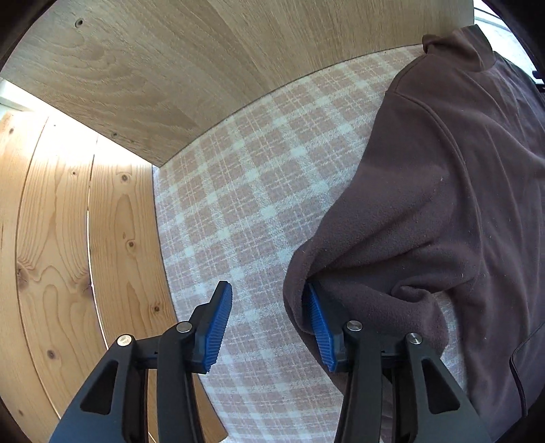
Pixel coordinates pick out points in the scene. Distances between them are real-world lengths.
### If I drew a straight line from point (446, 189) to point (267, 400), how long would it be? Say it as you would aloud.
Ten inches.

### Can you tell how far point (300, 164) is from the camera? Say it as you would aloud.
Seven inches.

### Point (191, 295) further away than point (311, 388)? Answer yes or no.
Yes.

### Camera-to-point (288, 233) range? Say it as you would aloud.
Seven inches.

